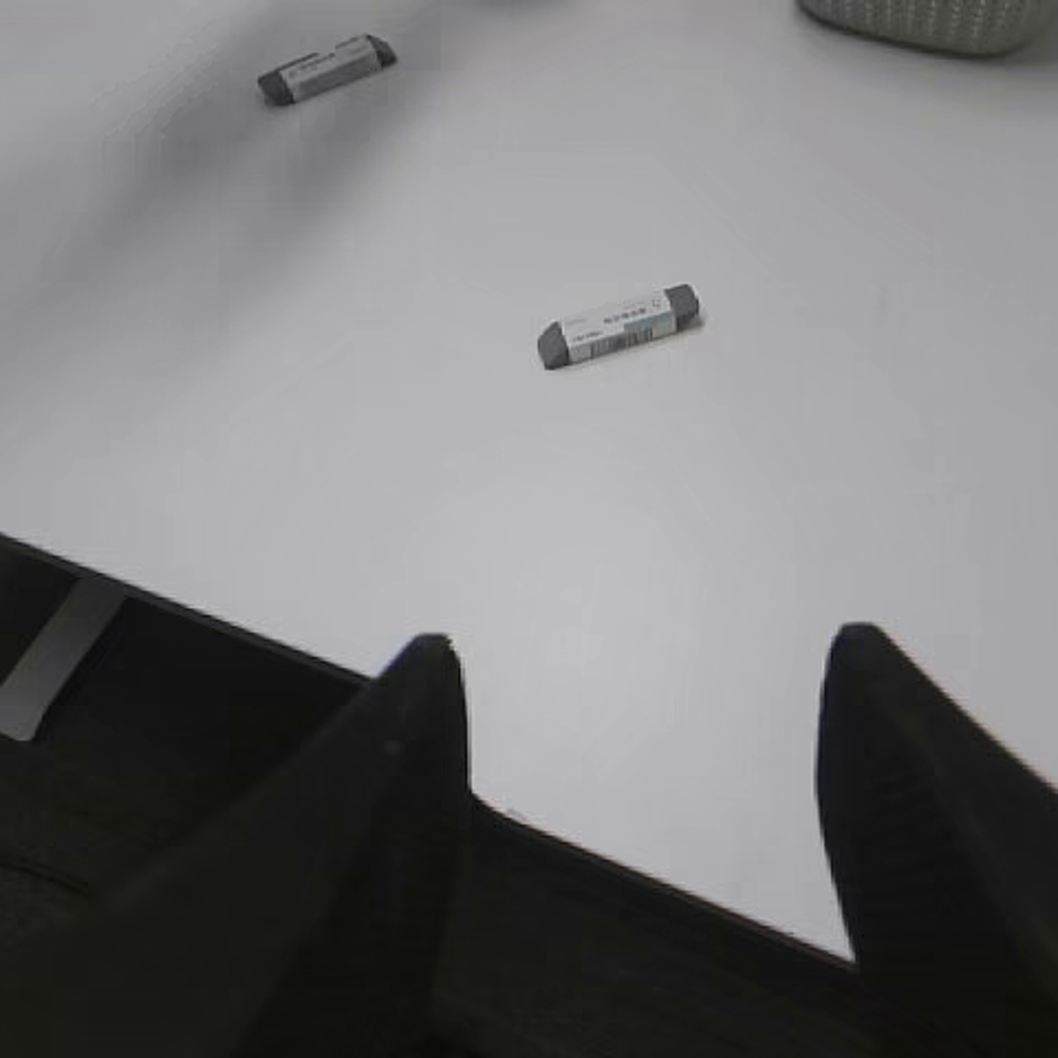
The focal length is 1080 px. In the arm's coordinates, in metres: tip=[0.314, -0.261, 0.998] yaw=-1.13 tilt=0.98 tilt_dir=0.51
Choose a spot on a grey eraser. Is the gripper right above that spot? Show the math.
Grey eraser: pixel (552, 342)
Where the gripper would land: (714, 980)
Offset right in the picture ≈ -0.052 m
Offset up in the picture ≈ 0.225 m
Picture right, in the arm's axes = (cos(yaw), sin(yaw)) = (cos(-1.13), sin(-1.13)) = (0.427, -0.904)
Picture up, in the arm's axes = (-sin(yaw), cos(yaw)) = (0.904, 0.427)
Move = offset right × picture right + offset up × picture up = -0.052 × (0.427, -0.904) + 0.225 × (0.904, 0.427) = (0.181, 0.143) m
New position = tip + move = (0.314, -0.261) + (0.181, 0.143) = (0.495, -0.118) m
Distance to move = √(0.181² + 0.143²) = 0.231 m
Lined up (within 0.02 m)? 0.231 ≥ 0.02, so no
